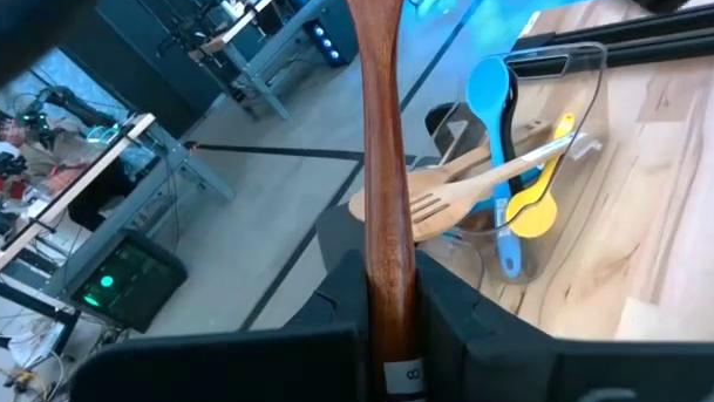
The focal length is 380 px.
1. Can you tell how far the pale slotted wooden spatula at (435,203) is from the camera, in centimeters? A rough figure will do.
35
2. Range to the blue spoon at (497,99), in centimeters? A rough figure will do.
44
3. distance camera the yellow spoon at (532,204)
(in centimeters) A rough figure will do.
37
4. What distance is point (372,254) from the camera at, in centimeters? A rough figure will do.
9
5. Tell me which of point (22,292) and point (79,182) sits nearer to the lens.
point (79,182)
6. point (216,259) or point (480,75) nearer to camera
point (480,75)
